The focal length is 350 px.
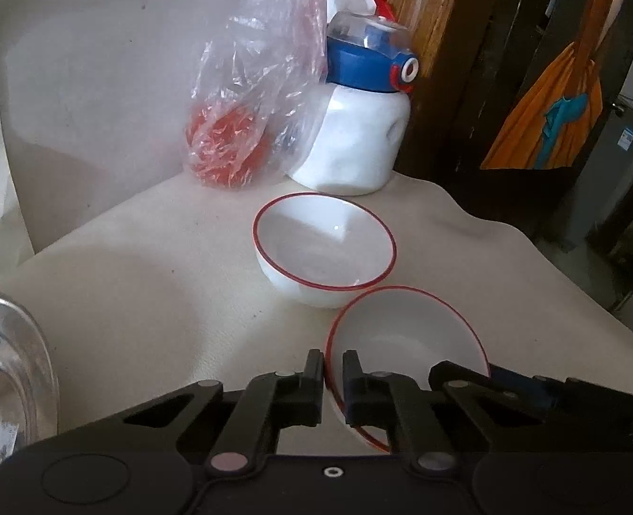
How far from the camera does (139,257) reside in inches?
8.69

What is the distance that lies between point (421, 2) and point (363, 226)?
0.24 meters

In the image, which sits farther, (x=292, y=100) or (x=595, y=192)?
(x=595, y=192)

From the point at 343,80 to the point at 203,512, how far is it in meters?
0.27

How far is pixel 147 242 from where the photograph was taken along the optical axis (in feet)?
0.76

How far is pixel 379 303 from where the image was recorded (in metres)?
0.17

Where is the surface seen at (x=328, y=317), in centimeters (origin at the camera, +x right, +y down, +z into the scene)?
(0.7, 3.7, 21.5)

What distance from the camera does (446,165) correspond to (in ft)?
1.92

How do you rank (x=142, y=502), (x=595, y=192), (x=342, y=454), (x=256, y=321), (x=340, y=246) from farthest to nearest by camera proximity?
(x=595, y=192) > (x=340, y=246) > (x=256, y=321) > (x=342, y=454) > (x=142, y=502)

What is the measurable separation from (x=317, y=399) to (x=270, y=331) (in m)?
0.11

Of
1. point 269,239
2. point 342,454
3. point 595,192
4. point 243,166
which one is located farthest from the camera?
point 595,192

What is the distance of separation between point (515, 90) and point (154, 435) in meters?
0.69

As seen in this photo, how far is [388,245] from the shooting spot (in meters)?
0.22

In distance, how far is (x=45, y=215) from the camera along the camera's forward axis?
7.97 inches

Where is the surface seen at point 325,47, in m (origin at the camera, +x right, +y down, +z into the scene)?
(0.005, -0.144, 0.212)

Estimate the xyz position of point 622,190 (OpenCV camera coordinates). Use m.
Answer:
(1.765, -0.417, 1.452)

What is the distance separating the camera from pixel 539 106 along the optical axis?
1.919 feet

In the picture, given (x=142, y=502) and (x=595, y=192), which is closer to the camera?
(x=142, y=502)

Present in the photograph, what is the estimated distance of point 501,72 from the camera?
0.47m

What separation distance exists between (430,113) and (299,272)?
28.4 centimetres

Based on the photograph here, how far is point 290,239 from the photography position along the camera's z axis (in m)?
0.24

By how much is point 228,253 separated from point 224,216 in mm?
41
